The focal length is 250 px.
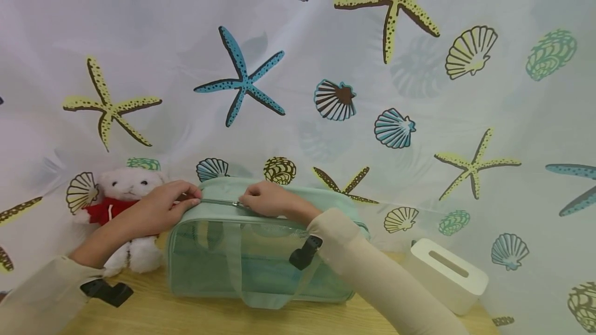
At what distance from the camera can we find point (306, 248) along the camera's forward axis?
0.357m

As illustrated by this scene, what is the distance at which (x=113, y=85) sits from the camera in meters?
0.489

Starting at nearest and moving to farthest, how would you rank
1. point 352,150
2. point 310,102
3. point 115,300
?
1. point 115,300
2. point 310,102
3. point 352,150

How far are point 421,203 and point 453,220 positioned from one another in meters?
0.117

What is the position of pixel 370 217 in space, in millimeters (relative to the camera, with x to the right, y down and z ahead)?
(158, 162, 705)

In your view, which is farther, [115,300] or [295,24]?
[295,24]

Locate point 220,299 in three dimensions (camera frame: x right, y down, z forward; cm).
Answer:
(-19.6, 30.6, 51.2)

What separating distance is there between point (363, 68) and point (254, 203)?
0.362 metres

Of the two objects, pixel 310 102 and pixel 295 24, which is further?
pixel 310 102

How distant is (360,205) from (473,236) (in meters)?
0.350

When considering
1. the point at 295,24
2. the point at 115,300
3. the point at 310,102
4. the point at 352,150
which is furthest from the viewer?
the point at 352,150

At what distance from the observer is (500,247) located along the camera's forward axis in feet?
1.988

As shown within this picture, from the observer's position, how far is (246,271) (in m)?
0.517

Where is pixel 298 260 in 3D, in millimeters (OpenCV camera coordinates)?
(-25, 154, 362)

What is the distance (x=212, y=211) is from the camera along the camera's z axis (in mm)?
432

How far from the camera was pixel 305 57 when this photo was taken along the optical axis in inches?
19.23

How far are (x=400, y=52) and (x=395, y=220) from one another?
0.480 metres

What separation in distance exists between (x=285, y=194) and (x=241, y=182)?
0.420 ft

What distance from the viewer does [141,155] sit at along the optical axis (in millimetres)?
624

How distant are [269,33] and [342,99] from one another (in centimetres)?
20.0

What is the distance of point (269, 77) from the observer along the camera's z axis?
1.659 ft

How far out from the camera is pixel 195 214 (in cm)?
41.8
